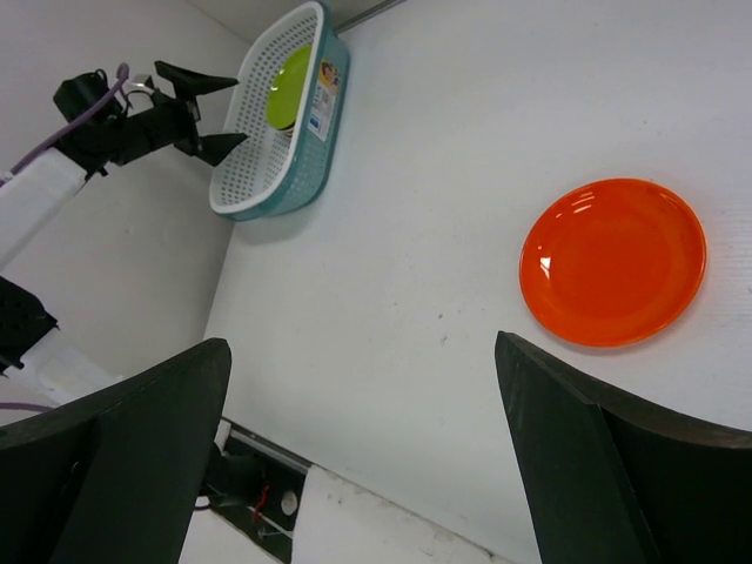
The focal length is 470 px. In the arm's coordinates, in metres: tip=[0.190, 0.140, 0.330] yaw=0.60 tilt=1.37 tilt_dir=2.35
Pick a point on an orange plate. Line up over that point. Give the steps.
Orange plate: at (612, 263)
Where the gripper would land: (636, 428)
Offset right in the picture ≈ 0.014 m, ignoring height (the point only appears left of the landing spot because of the viewpoint)
Offset up in the picture ≈ 0.134 m
Picture right, in the arm's axes = (cos(yaw), sin(yaw)) = (cos(0.60), sin(0.60)) = (0.825, 0.565)
Picture up, in the arm's axes = (-sin(yaw), cos(yaw)) = (-0.565, 0.825)
Move = offset right * picture right + offset up * picture up = 0.014 * (0.825, 0.565) + 0.134 * (-0.565, 0.825) = (-0.064, 0.118) m
Target = tip + move = (0.190, 0.140) + (-0.064, 0.118) = (0.126, 0.258) m
Length of the move = sqrt((-0.064)^2 + 0.118^2) = 0.134 m
Lined up already (within 0.02 m)? 0.134 >= 0.02, so no
